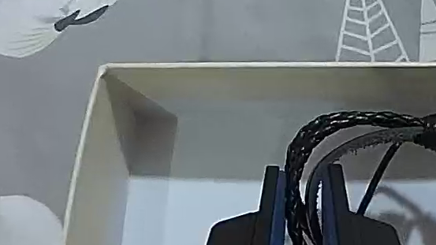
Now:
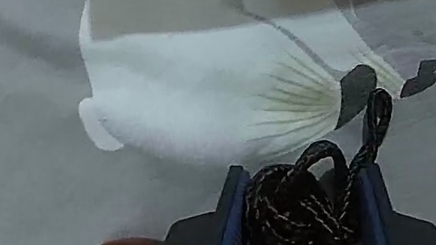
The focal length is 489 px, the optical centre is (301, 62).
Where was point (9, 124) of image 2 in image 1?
out of view
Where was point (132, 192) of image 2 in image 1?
out of view
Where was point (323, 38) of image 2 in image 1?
out of view
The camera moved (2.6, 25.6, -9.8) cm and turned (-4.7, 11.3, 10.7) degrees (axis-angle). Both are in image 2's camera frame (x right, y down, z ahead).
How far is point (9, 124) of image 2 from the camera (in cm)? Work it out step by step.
In image 1: out of view, so can't triangulate
Depth ≈ 12.8 cm
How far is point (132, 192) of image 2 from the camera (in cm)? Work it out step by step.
In image 1: out of view, so can't triangulate
Depth ≈ 12.3 cm
